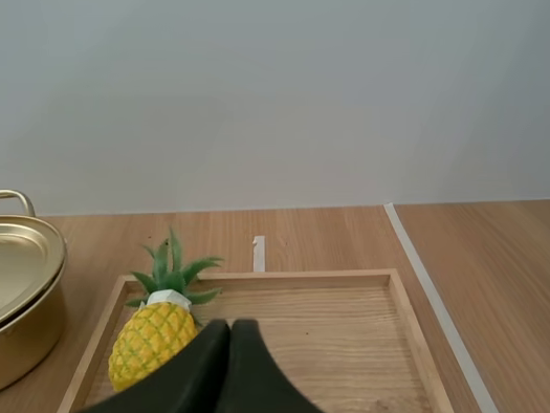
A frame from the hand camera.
Relative to the camera, the spot at pixel [271, 385] sits at a depth of 8 centimetres.
The depth of the spot at pixel [202, 51] is 42 centimetres.
As the crow flies, the spot at pixel [271, 385] to the spot at pixel [219, 125] is 41 centimetres.
The direct distance between the spot at pixel [202, 51] and the spot at pixel [313, 5] works out to 12 centimetres.
In camera coordinates, the spot at pixel [329, 101] has a depth of 45 centimetres.
